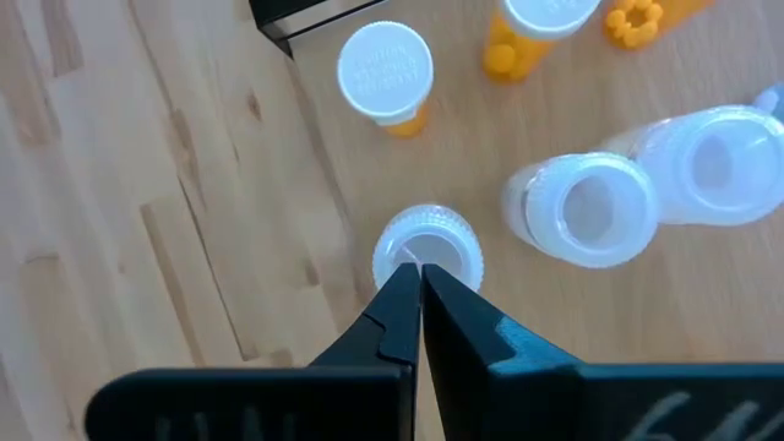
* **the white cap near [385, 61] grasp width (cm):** 2.7
